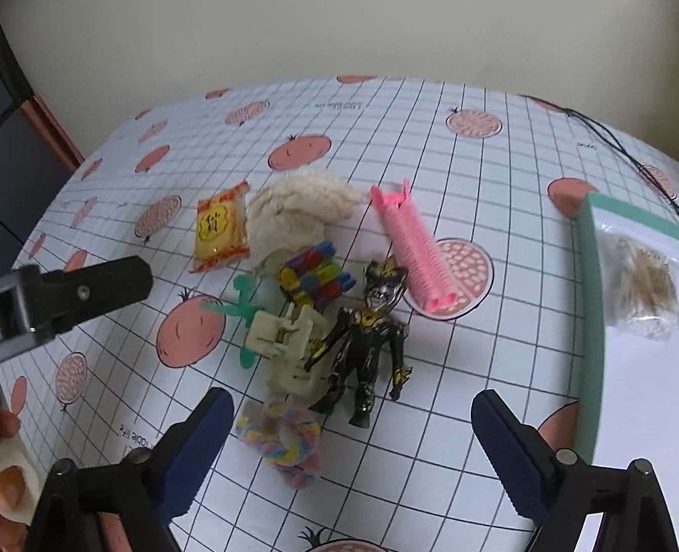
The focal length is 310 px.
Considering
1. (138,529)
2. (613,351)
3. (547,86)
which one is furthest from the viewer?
(547,86)

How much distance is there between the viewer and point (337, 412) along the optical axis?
167 mm

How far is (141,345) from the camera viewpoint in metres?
0.22

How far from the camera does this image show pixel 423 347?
0.18 meters

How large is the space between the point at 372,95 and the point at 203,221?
26.8 cm

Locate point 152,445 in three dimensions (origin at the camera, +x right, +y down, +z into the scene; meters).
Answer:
(-0.138, 0.119, 0.173)

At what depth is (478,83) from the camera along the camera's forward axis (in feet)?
1.26

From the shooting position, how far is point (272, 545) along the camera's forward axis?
12.8 centimetres

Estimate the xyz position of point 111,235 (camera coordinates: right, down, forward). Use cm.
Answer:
(-29.3, -5.9, 32.2)

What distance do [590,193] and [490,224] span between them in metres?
0.09

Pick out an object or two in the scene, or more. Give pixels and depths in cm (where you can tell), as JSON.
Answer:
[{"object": "yellow snack packet", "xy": [221, 226], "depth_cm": 23.3}, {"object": "black cable", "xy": [619, 148]}, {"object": "cream cloth", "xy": [294, 214], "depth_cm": 20.6}, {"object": "colourful cube", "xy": [316, 274], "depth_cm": 18.1}, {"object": "pastel rope toy", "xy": [283, 440]}, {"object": "pink hair roller", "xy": [415, 247], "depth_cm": 19.1}]

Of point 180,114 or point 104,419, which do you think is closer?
point 104,419

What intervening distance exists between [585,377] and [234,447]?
22.1 centimetres

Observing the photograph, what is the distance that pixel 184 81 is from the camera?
1.838 feet

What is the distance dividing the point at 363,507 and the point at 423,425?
0.06 meters

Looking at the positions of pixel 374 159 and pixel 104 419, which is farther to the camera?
pixel 374 159

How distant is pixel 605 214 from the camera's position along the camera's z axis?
0.602 feet

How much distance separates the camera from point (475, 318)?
18.1cm
